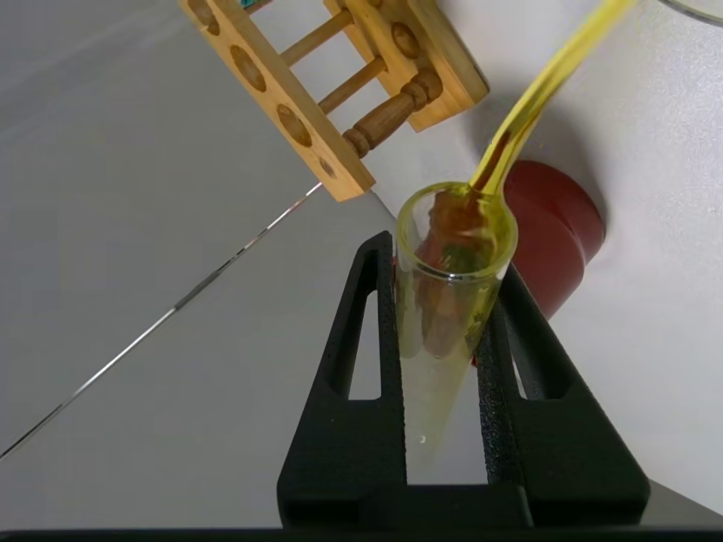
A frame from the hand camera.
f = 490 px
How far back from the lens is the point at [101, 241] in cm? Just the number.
38.8
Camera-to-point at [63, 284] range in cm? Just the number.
38.2
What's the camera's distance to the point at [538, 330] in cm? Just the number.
9.4
